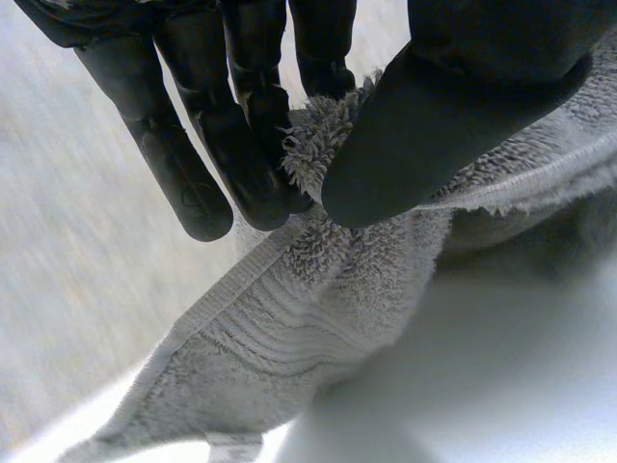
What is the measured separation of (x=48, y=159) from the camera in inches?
21.39

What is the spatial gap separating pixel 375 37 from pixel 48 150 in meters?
0.600

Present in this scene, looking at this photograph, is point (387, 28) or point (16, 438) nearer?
point (16, 438)

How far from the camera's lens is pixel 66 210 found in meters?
0.554

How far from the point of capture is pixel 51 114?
0.542m

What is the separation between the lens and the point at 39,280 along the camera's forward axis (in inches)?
21.45

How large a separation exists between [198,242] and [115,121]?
0.223 metres

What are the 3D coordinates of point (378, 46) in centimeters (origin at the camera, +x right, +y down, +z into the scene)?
(13.4, -36.6, 73.3)

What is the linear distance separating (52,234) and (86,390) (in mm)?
241

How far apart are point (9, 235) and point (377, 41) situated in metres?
0.702

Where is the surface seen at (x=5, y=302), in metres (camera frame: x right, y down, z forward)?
(-0.431, 0.096, 0.532)

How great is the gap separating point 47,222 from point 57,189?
50 mm

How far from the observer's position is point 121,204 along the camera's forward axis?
58.1 cm

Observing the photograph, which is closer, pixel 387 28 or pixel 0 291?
pixel 0 291

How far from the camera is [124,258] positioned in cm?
58.5

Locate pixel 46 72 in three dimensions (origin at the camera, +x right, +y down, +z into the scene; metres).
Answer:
(-0.376, -0.232, 0.537)

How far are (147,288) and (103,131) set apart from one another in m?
0.249

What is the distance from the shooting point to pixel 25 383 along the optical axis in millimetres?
544

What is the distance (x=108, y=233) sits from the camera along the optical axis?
22.67 inches

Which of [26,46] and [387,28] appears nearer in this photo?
[26,46]

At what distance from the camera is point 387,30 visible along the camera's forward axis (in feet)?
2.427
